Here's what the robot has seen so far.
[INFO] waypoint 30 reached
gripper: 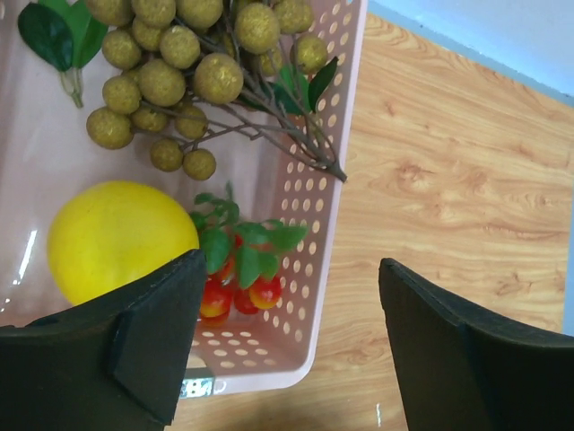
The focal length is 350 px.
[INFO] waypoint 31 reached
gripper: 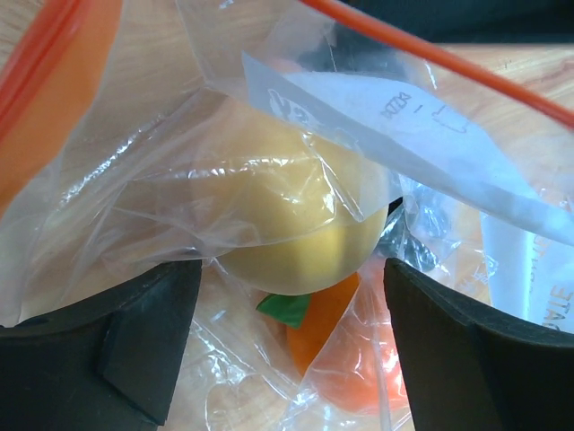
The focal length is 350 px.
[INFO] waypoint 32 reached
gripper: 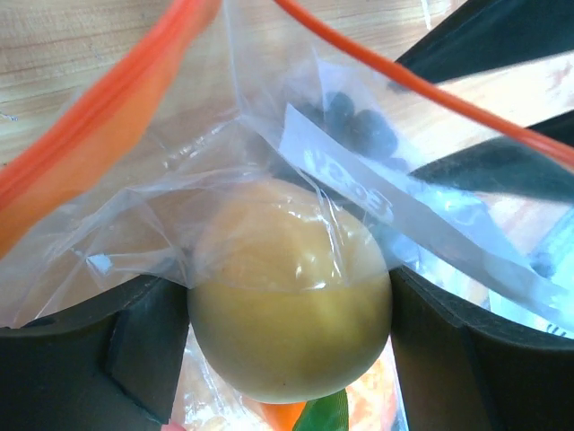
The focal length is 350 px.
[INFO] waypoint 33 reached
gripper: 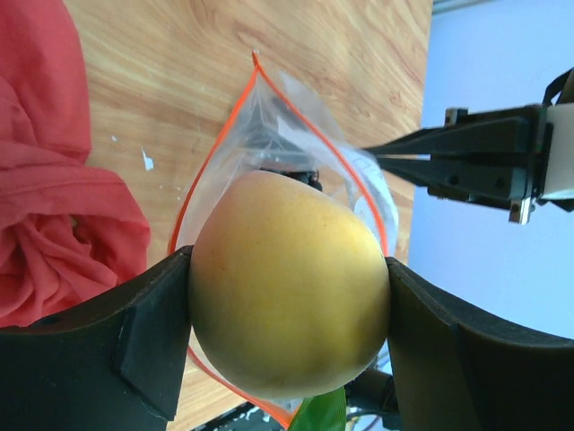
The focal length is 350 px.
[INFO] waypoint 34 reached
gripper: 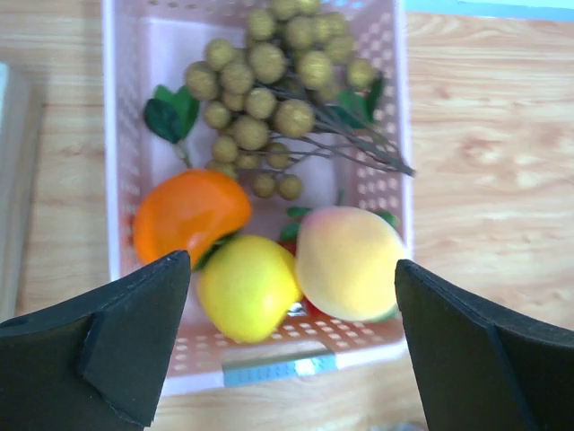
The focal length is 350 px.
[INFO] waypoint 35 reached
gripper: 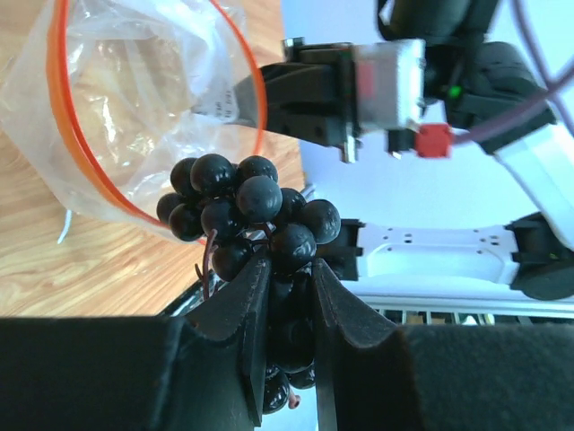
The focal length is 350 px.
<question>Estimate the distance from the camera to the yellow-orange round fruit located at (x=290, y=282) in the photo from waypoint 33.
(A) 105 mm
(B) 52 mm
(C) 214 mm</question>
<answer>(A)</answer>
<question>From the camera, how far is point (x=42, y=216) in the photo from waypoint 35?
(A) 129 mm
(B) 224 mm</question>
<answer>(B)</answer>
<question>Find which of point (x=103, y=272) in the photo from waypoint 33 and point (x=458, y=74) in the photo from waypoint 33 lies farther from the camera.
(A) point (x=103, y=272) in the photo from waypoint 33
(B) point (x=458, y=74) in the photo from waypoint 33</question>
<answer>(B)</answer>
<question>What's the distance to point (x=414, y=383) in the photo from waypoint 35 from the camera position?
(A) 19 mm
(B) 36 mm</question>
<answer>(B)</answer>
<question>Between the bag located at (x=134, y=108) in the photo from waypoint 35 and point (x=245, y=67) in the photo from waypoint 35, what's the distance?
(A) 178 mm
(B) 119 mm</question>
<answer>(B)</answer>
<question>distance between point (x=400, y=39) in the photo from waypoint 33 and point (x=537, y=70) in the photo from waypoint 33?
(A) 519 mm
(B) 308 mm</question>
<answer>(B)</answer>
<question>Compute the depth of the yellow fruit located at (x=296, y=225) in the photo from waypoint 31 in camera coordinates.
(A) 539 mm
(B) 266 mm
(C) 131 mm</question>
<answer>(C)</answer>
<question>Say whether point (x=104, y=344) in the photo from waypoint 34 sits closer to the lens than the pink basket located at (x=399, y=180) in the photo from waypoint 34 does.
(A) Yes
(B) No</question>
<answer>(A)</answer>
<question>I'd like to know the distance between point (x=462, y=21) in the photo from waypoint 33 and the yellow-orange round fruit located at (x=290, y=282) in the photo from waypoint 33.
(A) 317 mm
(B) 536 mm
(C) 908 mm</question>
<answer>(C)</answer>
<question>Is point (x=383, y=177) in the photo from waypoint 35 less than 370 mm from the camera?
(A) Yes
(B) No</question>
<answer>(B)</answer>
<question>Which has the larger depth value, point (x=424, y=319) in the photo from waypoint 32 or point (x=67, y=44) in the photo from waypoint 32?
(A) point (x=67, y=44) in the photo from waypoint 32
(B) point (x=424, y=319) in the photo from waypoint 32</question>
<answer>(A)</answer>
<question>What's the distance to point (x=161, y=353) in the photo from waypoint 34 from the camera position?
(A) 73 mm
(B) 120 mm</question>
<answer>(B)</answer>
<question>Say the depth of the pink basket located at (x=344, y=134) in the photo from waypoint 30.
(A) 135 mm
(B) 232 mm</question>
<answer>(B)</answer>
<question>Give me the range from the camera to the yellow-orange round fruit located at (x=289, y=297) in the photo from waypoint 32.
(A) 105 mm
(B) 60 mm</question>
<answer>(A)</answer>
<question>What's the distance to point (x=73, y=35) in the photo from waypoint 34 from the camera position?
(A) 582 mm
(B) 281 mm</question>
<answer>(B)</answer>
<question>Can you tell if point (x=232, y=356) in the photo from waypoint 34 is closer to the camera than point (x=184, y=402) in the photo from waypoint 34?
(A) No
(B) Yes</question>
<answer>(B)</answer>
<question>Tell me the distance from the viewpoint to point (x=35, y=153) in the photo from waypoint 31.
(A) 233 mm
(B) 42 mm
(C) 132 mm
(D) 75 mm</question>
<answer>(C)</answer>
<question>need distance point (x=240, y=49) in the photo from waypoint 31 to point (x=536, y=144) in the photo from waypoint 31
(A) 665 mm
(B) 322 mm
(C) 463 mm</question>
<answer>(B)</answer>
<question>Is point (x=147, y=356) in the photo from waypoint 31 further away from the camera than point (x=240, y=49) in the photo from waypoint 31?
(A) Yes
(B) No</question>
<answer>(B)</answer>
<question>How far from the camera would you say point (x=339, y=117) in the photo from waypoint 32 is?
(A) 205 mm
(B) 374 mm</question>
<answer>(A)</answer>
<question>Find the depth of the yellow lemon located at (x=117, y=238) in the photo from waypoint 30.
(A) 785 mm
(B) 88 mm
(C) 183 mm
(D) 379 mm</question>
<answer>(C)</answer>
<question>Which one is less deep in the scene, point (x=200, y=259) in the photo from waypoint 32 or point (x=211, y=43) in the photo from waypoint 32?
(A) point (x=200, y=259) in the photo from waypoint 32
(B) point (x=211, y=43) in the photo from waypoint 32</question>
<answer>(A)</answer>
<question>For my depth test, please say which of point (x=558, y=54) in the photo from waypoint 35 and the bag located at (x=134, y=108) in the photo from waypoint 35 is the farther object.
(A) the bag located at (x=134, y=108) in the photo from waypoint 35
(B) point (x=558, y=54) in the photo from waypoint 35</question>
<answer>(B)</answer>
